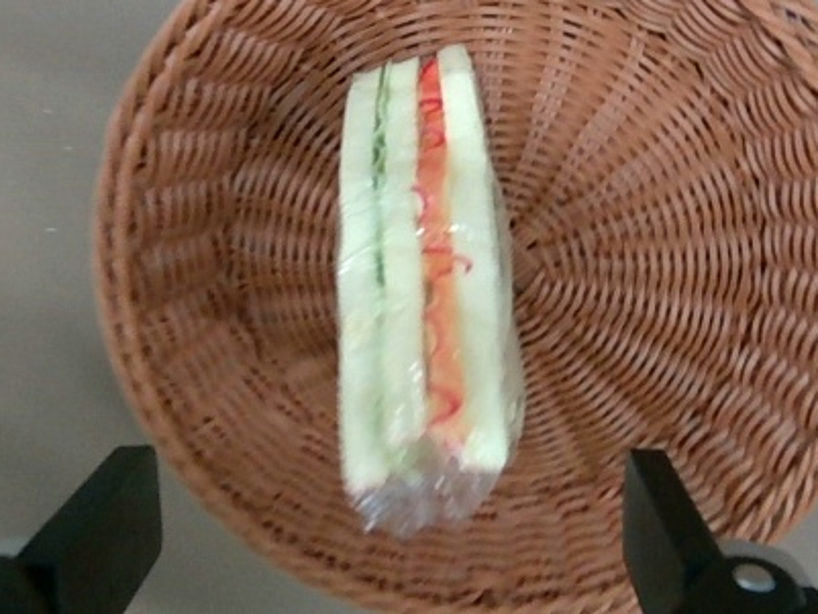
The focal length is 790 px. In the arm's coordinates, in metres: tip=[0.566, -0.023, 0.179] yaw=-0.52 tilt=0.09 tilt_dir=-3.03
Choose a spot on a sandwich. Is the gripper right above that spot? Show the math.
Sandwich: pixel (421, 298)
Going straight down, the gripper lands at: (431, 333)
Error right in the picture ≈ -0.004 m
Error up in the picture ≈ 0.007 m
Picture right, in the arm's axes = (cos(yaw), sin(yaw)) = (cos(-0.52), sin(-0.52)) = (0.868, -0.497)
Picture up, in the arm's axes = (-sin(yaw), cos(yaw)) = (0.497, 0.868)
Move = error right × picture right + error up × picture up = -0.004 × (0.868, -0.497) + 0.007 × (0.497, 0.868) = (0.000, 0.008) m
New position = tip + move = (0.566, -0.023) + (0.000, 0.008) = (0.566, -0.015) m
Distance to move = √(0.000² + 0.008²) = 0.008 m
Lined up (within 0.02 m)? 0.008 < 0.02, so yes
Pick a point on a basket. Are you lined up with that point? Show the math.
Basket: pixel (759, 217)
Going straight down, the gripper lands at: (431, 333)
Error right in the picture ≈ 0.121 m
Error up in the picture ≈ 0.013 m
Picture right, in the arm's axes = (cos(yaw), sin(yaw)) = (cos(-0.52), sin(-0.52)) = (0.868, -0.497)
Picture up, in the arm's axes = (-sin(yaw), cos(yaw)) = (0.497, 0.868)
Move = error right × picture right + error up × picture up = 0.121 × (0.868, -0.497) + 0.013 × (0.497, 0.868) = (0.111, -0.049) m
New position = tip + move = (0.566, -0.023) + (0.111, -0.049) = (0.677, -0.072) m
Distance to move = √(0.111² + (-0.049)²) = 0.121 m
Lined up (within 0.02 m)? 0.121 ≥ 0.02, so no
